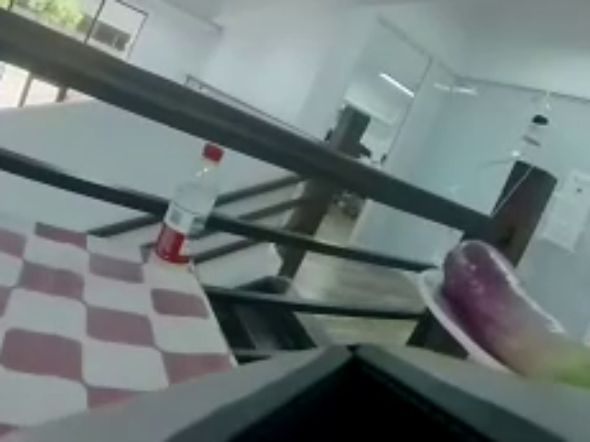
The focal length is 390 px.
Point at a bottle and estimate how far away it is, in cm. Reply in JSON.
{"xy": [192, 203], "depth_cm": 59.1}
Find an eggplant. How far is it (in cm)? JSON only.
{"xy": [481, 289], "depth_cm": 20.4}
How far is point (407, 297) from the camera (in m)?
3.835
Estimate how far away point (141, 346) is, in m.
0.430
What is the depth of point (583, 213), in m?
3.171
